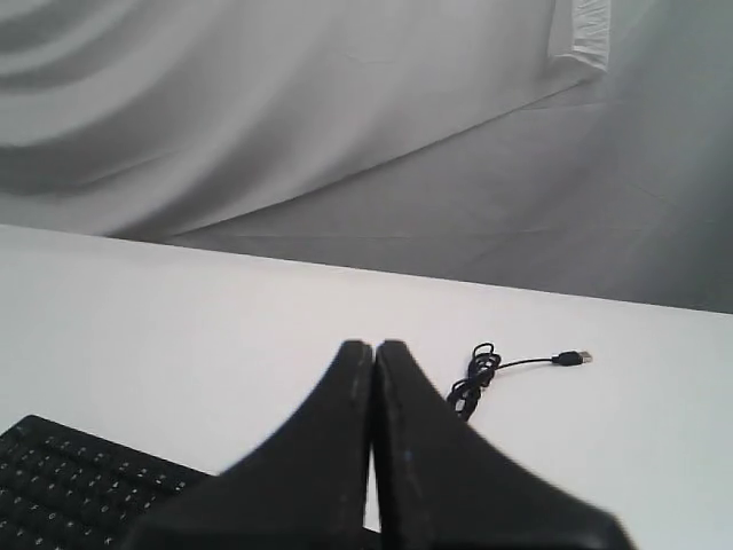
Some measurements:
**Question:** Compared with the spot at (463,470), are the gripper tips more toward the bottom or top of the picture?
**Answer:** top

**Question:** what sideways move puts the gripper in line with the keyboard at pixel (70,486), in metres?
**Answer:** left 0.220m

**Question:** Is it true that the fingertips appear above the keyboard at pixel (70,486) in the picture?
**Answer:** yes

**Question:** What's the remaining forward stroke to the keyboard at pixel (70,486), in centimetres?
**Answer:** about 24.1cm

